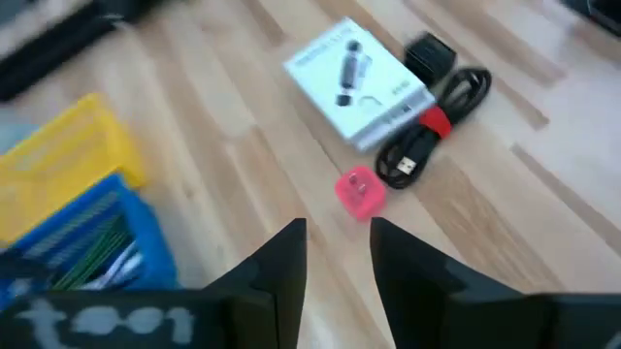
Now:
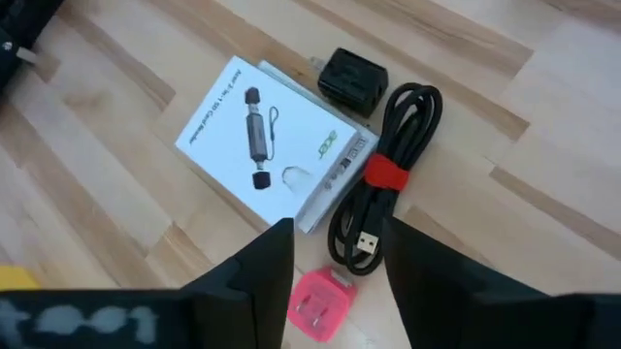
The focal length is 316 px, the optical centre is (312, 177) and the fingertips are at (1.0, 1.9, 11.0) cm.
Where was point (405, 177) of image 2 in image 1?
[448, 129]
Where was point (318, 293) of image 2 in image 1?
[363, 179]
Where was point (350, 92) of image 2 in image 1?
[426, 62]
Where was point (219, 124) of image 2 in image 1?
[322, 58]
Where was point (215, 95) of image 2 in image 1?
[325, 39]
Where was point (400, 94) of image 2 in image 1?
[461, 73]
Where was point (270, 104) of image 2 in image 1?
[365, 54]
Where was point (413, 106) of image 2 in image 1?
[469, 83]
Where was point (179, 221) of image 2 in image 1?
[261, 124]
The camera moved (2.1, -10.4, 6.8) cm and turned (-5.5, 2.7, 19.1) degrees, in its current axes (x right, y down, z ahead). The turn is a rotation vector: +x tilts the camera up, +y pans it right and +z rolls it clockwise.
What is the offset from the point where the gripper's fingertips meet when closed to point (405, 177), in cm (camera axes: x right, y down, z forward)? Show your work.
In image 1: (448, 129)
Lens distortion: small
Without the rotation = (448, 129) rotated by (5.5, -2.7, -19.1) degrees = (406, 59)
Parallax in y = 59 - 177 = -118 px
Pixels from centre = 59 - 177 = -118 px
Depth = (focal length · move down - pixels from centre · move ahead) / parallax = (316 · (-10.4) - (-118) · 6.8) / (-118) = (-3286.4 - (-802.4)) / (-118) = -2484 / (-118) = 21.1 cm
Right of the camera = (x - centre x) · depth / focal length = (405 - 312) · 21.1 / 316 = 6.2 cm
Down from the camera = (y - centre y) · depth / focal length = (177 - 177) · 21.1 / 316 = 0.0 cm
Offset = (right, down, depth) - fingertips = (6.2, 0.0, 21.1) - (1.0, 1.9, 11.0) = (5.2, -1.9, 10.1) cm
Between the fingers? no
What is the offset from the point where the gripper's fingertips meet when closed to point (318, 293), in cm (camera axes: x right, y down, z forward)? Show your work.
In image 1: (363, 179)
Lens distortion: small
Without the rotation = (363, 179) rotated by (5.5, -2.7, -19.1) degrees = (341, 135)
Parallax in y = 135 - 293 = -158 px
Pixels from centre = 135 - 177 = -42 px
Depth = (focal length · move down - pixels from centre · move ahead) / parallax = (316 · (-10.4) - (-42) · 6.8) / (-158) = (-3286.4 - (-285.6)) / (-158) = -3000.8 / (-158) = 19.0 cm
Right of the camera = (x - centre x) · depth / focal length = (318 - 312) · 19.0 / 316 = 0.4 cm
Down from the camera = (y - centre y) · depth / focal length = (293 - 177) · 19.0 / 316 = 7.0 cm
Offset = (right, down, depth) - fingertips = (0.4, 7.0, 19.0) - (1.0, 1.9, 11.0) = (-0.6, 5.1, 8.0) cm
Between the fingers? no
